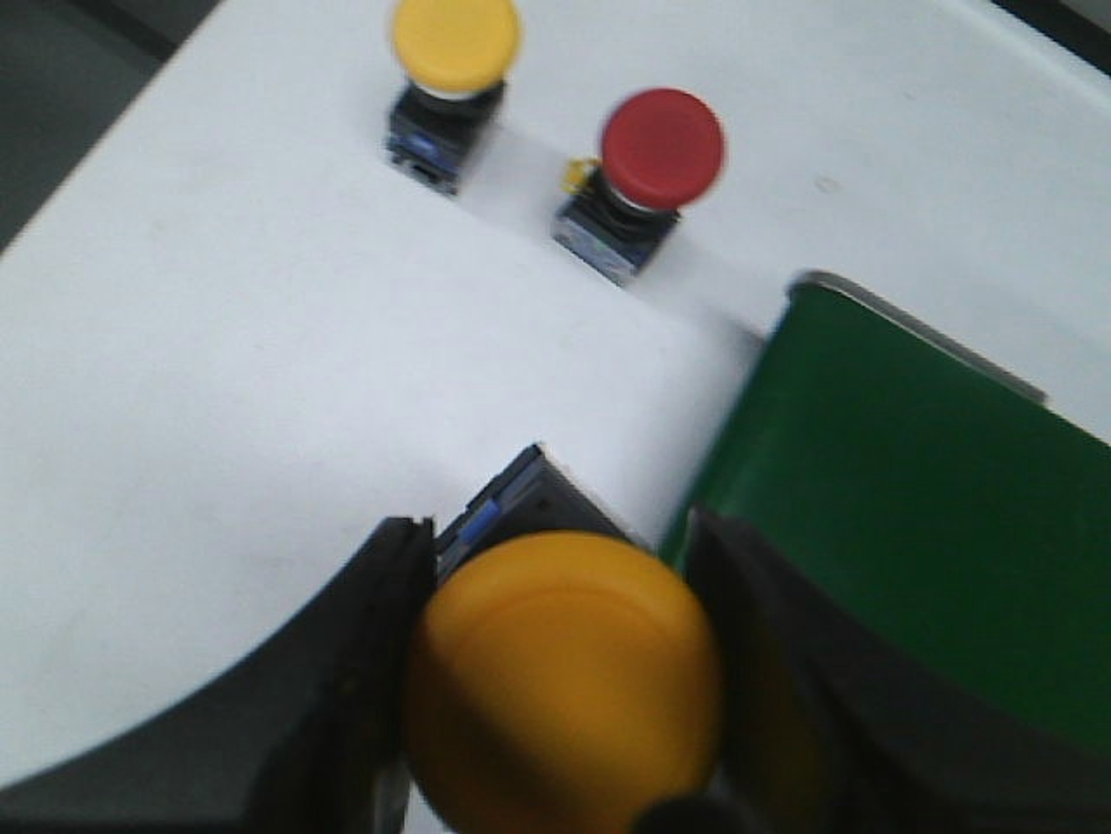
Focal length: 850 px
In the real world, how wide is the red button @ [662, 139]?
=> Roughly 3.6 cm
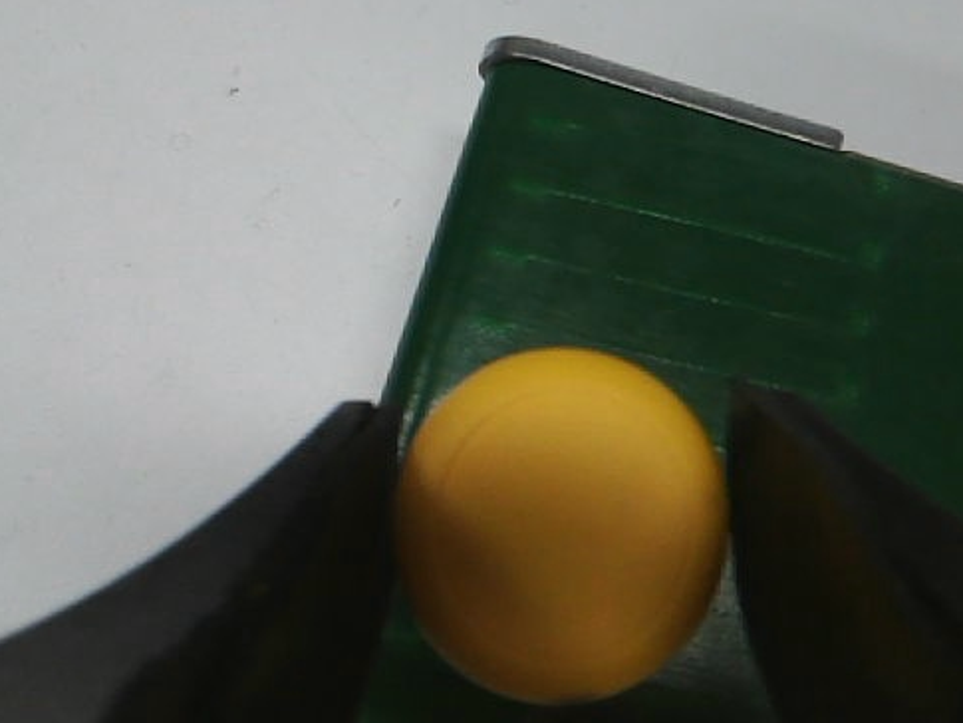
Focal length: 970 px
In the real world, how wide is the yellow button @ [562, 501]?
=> Roughly 3.8 cm
